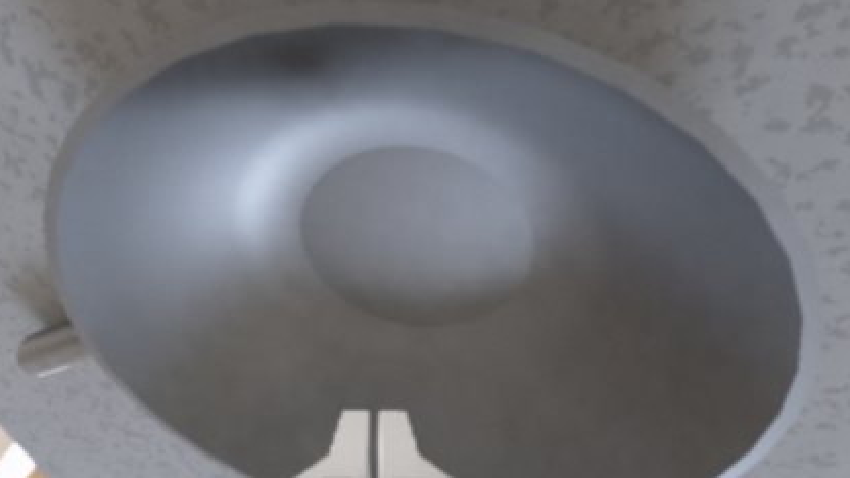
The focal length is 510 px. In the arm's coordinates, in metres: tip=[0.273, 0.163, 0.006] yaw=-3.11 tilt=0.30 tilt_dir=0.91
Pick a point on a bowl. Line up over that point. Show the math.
Bowl: at (436, 260)
Going straight down, the gripper lands at: (406, 276)
Offset right in the image ≈ 0.008 m
Offset up in the image ≈ 0.008 m
Image right, in the arm's axes = (cos(yaw), sin(yaw)) = (cos(-3.11), sin(-3.11)) = (-1.000, -0.032)
Image up, in the arm's axes = (-sin(yaw), cos(yaw)) = (0.032, -1.000)
Move = offset right × image right + offset up × image up = 0.008 × (-1.000, -0.032) + 0.008 × (0.032, -1.000) = (-0.008, -0.008) m
New position = tip + move = (0.273, 0.163) + (-0.008, -0.008) = (0.265, 0.155) m
Length of the move = √((-0.008)² + (-0.008)²) = 0.011 m
Lined up before the move (within 0.02 m)? 0.011 < 0.02, so yes
